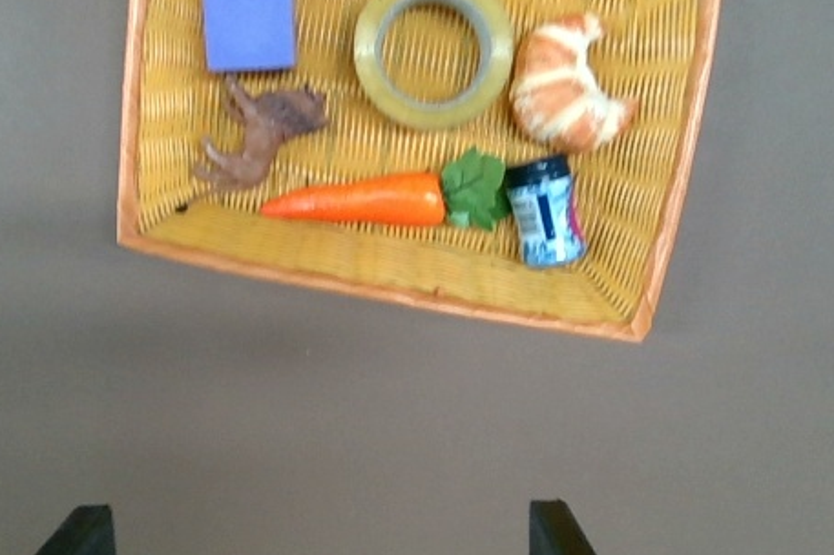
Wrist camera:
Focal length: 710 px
Would pushing the purple block at (247, 6) to the right, as seen from the camera, move it toward the croissant?
(1) yes
(2) no
1
To centre the croissant in view, should the wrist camera pan right or left?
(1) left
(2) right
2
Sweeping upward from the bottom border of the picture, would the croissant be reached before the purple block at (247, 6)?
(1) yes
(2) no
1
To centre the purple block at (247, 6) in the shot, which way should the camera pan, left or right?
(1) right
(2) left
2
